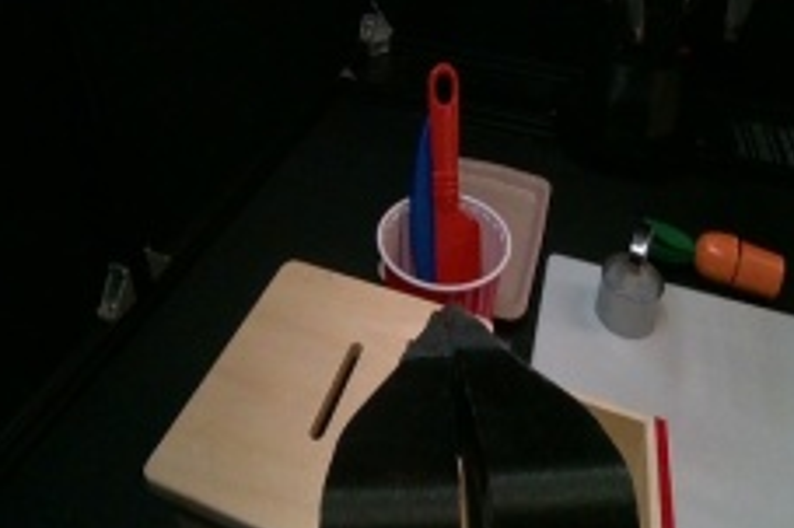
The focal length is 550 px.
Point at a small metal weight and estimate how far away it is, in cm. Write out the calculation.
Location: (627, 291)
Edge pixels: (601, 274), (663, 287)
Apparent size = sqrt((663 - 601)**2 + (287 - 274)**2) = 63 px
Actual size ~ 4.6 cm
Distance from the camera = focal length * actual size / apparent size = 550 * 4.6 / 63 = 40.2 cm
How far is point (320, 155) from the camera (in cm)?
60.1
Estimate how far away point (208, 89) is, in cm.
51.2
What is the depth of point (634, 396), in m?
0.396
